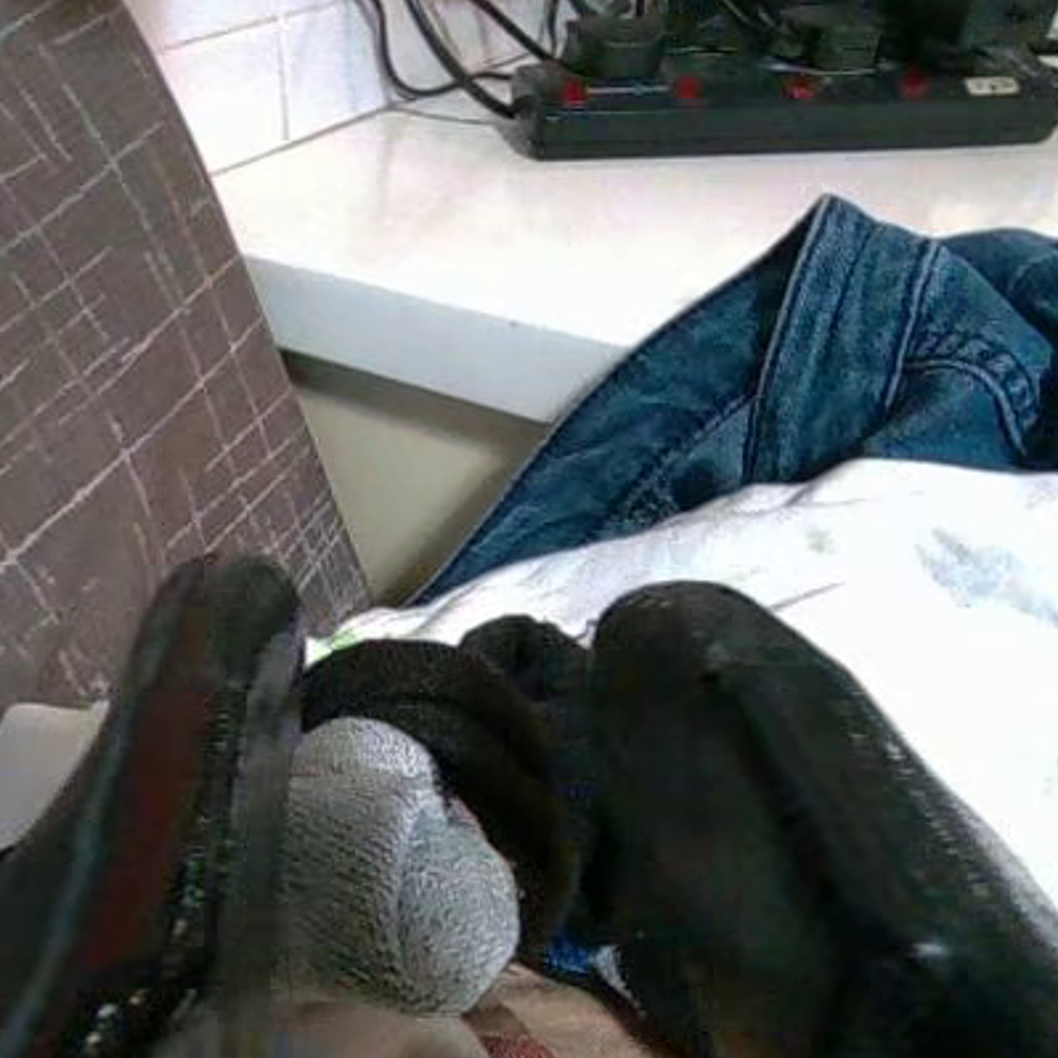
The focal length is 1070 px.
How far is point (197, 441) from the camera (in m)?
0.343
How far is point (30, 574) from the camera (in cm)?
30.1
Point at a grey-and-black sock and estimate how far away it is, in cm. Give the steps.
Position in the image: (388, 855)
Edges: (392, 1007), (414, 740)
Size in pixels = √((414 - 392)² + (1007 - 740)²) = 268 px
Real size ≈ 2.5 cm
Depth = focal length · real size / size in pixels = 1070 · 2.5 / 268 = 10.0 cm
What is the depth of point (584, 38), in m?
0.463
